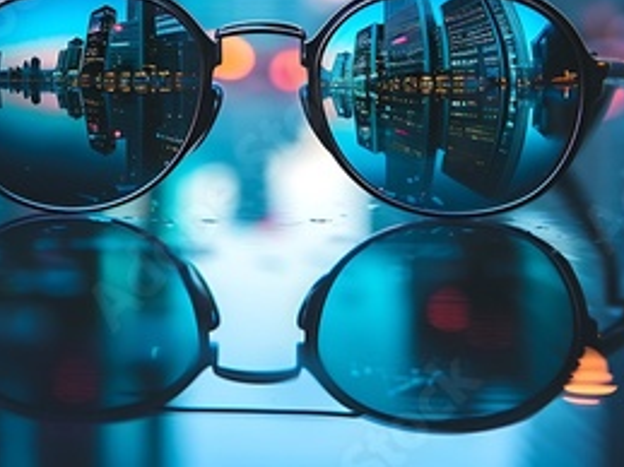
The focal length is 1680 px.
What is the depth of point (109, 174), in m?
0.323
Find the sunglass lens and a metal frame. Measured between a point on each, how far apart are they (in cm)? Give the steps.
Sunglass lens: at (451, 97), depth ≈ 32.1 cm
Metal frame: at (210, 58), depth ≈ 33.3 cm
Offset in the image plane ≈ 4.7 cm
Depth offset = 33.3 - 32.1 = 1.2 cm
Distance = sqrt(offset in the image plane^2 + depth offset^2) = sqrt(4.7^2 + 1.2^2) = 4.9 cm
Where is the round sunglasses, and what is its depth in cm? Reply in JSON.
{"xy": [362, 95], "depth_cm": 32.8}
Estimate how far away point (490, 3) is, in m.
0.328
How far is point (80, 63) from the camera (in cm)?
33.0
